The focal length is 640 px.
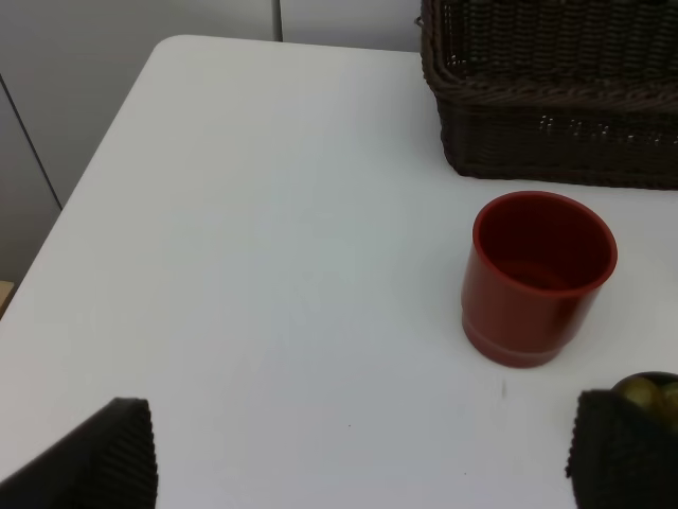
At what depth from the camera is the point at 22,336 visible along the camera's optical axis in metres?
0.413

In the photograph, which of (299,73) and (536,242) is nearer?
(536,242)

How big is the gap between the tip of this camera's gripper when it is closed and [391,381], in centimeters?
28.3

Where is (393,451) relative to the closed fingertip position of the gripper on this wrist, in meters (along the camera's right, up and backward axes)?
(0.025, -0.081, -0.249)

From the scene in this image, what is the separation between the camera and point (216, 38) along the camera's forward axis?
2.084 ft

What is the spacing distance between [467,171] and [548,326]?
0.184 m

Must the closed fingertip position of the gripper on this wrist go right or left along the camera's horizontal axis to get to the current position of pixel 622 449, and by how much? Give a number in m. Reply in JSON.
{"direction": "right", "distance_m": 0.041}

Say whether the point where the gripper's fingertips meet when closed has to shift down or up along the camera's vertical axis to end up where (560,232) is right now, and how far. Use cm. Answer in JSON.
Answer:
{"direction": "up", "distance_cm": 4.6}

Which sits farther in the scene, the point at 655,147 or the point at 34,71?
the point at 34,71

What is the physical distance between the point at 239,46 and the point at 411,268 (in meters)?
0.311

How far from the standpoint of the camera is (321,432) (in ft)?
1.241

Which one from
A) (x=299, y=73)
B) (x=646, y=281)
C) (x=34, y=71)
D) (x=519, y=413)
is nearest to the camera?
(x=519, y=413)

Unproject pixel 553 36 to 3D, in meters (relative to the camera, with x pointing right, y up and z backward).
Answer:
(0.185, 0.197, -0.576)

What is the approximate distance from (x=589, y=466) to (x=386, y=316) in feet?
1.045

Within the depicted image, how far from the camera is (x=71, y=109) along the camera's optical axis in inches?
29.55

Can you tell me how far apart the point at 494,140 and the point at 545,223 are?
101mm

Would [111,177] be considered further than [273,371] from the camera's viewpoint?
Yes

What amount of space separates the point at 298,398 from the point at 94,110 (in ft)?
1.671

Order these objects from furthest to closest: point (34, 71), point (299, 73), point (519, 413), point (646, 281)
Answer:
point (34, 71) → point (299, 73) → point (646, 281) → point (519, 413)

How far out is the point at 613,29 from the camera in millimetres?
569

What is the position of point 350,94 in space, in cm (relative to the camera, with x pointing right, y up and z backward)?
(0.5, 14.9, -58.6)

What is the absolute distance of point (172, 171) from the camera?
0.515 m

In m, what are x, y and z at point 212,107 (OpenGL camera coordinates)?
(-0.116, 0.133, -0.568)

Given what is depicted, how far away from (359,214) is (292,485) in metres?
0.212

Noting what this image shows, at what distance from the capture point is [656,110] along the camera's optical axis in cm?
43.2

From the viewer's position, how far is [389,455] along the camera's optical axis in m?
0.371

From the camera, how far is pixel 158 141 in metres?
0.537
